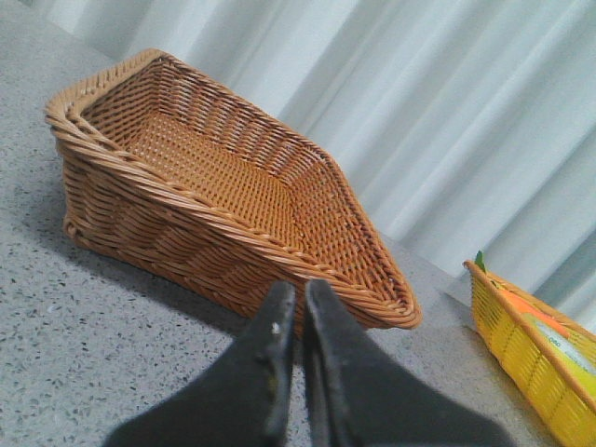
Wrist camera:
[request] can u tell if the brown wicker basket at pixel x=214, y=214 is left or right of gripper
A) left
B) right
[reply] A)
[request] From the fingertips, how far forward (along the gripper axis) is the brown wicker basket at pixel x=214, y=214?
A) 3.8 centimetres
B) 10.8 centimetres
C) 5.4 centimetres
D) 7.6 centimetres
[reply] B)
